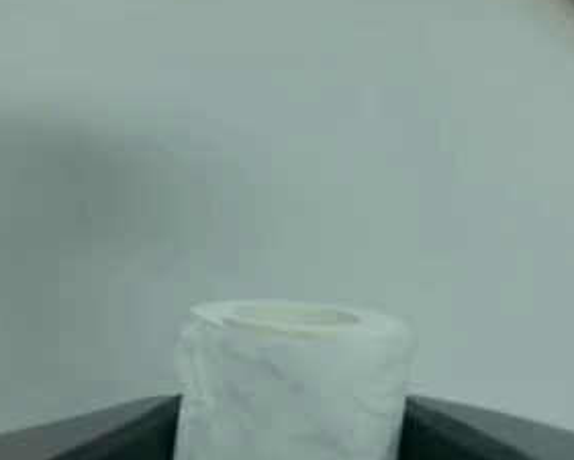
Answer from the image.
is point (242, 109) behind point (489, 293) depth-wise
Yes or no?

No.

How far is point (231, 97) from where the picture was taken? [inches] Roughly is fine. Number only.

13

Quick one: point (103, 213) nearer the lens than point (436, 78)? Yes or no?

Yes.

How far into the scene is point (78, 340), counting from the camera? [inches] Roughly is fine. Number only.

10

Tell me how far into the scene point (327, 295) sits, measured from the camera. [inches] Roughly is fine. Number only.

12

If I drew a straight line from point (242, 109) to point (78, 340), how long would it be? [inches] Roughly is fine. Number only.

11

